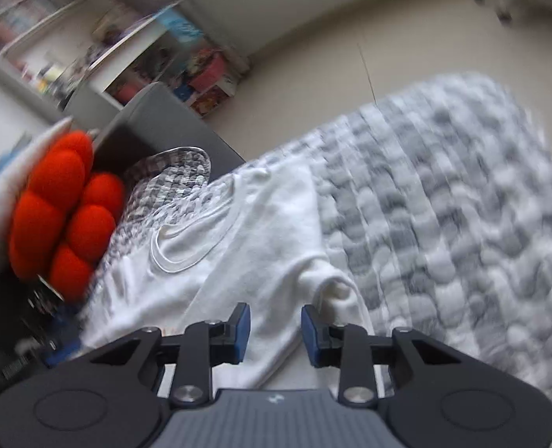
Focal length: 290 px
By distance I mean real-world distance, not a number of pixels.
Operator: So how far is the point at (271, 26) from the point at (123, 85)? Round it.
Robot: 1.0 m
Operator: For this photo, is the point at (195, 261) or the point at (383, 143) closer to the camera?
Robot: the point at (383, 143)
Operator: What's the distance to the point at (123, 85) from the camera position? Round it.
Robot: 1.4 m
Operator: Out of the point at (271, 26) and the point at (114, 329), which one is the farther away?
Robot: the point at (271, 26)
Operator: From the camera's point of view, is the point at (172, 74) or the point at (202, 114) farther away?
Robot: the point at (202, 114)
